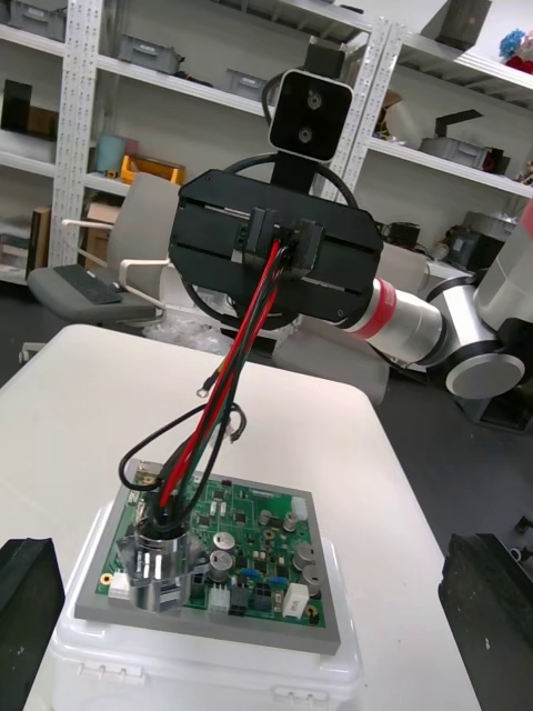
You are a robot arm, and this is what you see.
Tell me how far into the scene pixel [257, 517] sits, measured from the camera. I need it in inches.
16
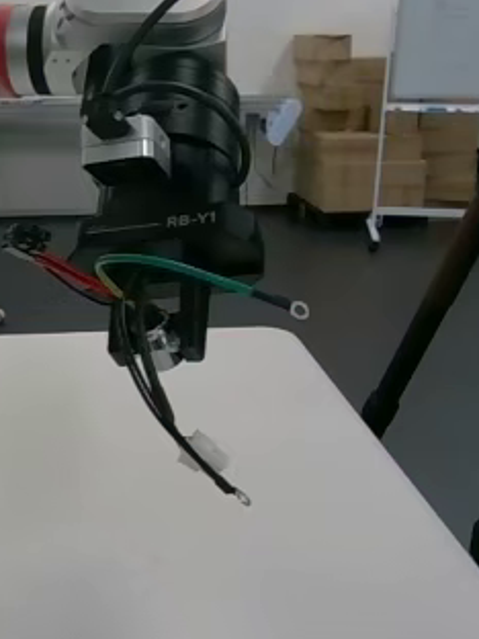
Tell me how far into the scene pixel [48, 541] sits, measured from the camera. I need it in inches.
28
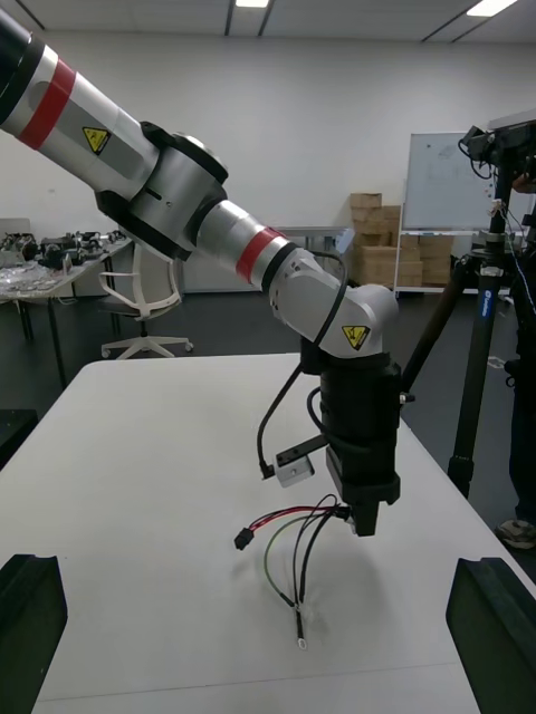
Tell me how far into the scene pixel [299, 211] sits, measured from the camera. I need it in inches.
199
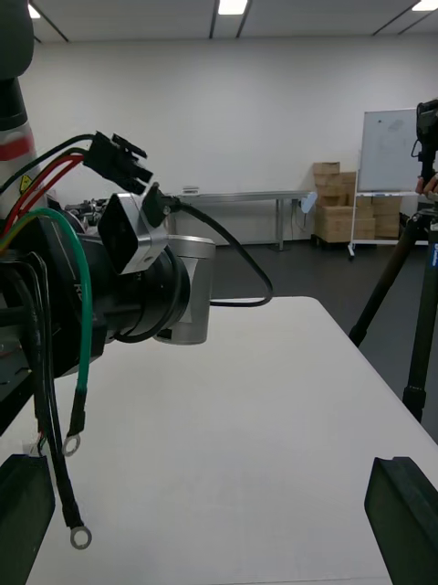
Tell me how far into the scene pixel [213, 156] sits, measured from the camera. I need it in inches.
194
